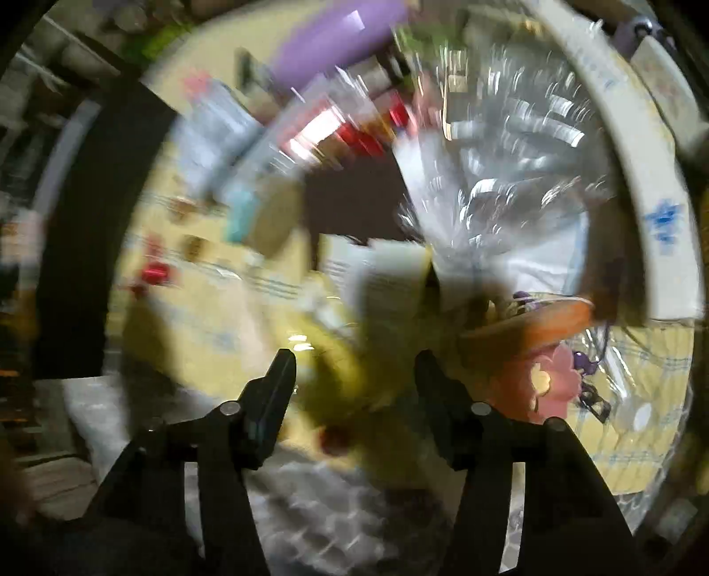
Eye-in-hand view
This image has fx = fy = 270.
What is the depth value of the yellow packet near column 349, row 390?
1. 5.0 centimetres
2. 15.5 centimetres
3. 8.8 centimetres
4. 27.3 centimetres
2. 15.5 centimetres
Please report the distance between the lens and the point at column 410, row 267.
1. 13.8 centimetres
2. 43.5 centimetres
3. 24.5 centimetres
1. 13.8 centimetres
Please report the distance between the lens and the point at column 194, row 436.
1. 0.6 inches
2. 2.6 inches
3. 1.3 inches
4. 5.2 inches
2. 2.6 inches
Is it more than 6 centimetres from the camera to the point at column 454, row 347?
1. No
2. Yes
2. Yes
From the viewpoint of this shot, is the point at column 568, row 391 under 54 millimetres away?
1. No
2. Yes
1. No
